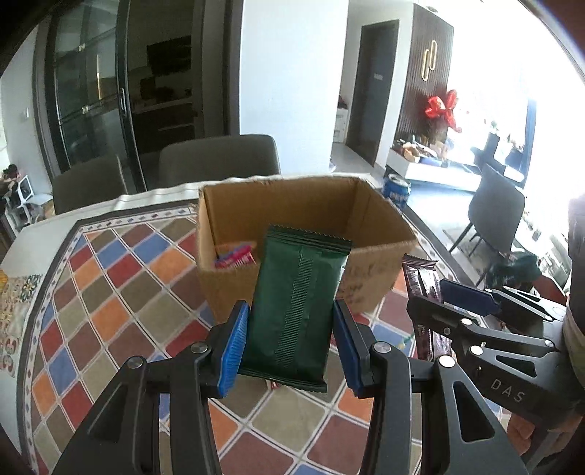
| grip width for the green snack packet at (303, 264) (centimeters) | 4.3 |
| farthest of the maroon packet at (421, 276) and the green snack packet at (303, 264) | maroon packet |
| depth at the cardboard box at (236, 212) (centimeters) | 30.3 |
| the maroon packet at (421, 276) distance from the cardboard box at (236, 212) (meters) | 0.242 |
